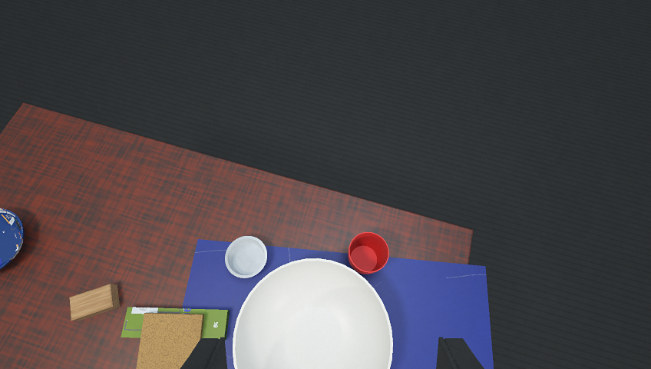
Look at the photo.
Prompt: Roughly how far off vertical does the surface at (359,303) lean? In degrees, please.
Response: 42

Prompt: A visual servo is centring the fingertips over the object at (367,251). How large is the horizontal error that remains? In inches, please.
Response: 4.5

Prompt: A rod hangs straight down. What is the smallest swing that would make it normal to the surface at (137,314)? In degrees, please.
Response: 0

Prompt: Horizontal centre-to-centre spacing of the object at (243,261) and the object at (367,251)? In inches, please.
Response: 6.8

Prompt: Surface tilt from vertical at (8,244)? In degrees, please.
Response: 90

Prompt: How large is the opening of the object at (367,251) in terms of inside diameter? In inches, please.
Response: 2.0

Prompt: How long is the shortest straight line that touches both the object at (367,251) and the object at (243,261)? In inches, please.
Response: 4.6

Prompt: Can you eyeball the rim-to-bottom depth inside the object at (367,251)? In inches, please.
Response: 2.3

